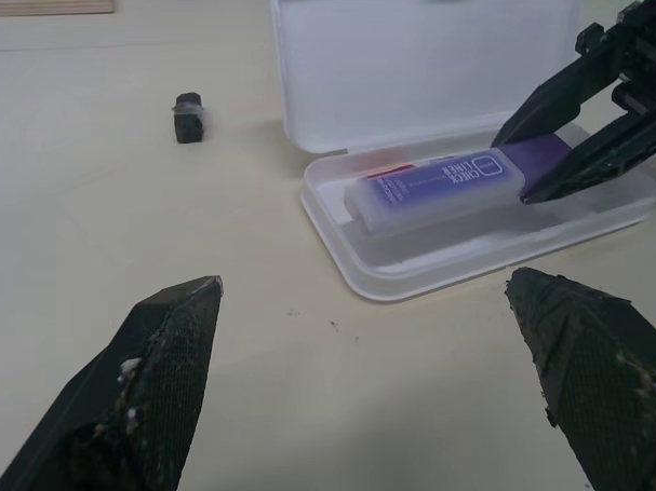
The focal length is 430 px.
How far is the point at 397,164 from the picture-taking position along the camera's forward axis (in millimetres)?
260

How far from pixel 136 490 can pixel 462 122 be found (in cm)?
26.5

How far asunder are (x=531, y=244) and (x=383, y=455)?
0.133 metres

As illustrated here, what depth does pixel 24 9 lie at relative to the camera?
361 mm

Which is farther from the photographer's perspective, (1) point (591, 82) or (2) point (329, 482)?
(1) point (591, 82)

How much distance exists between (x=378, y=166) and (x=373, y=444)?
16.3 cm

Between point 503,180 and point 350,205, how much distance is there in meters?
0.069

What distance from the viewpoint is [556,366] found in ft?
0.265

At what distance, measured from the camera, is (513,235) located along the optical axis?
0.222 meters

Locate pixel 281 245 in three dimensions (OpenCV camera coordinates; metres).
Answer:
(-0.022, 0.000, 0.208)

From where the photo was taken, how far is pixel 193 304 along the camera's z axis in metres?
0.083

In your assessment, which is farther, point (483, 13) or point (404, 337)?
point (483, 13)

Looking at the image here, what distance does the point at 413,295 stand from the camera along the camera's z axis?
193 millimetres

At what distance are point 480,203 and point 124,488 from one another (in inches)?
6.76

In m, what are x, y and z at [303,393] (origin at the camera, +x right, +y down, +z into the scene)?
(-0.009, 0.053, 0.153)

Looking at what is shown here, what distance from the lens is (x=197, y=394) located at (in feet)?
0.267

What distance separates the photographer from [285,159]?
9.95 inches

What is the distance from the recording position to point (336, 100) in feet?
0.756

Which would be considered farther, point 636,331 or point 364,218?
point 364,218

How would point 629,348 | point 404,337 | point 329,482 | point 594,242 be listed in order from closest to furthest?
point 629,348, point 329,482, point 404,337, point 594,242

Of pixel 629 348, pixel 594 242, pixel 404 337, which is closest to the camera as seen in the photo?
pixel 629 348

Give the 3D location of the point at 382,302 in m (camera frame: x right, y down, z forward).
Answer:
(0.024, 0.026, 0.189)

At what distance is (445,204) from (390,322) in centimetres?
5.6
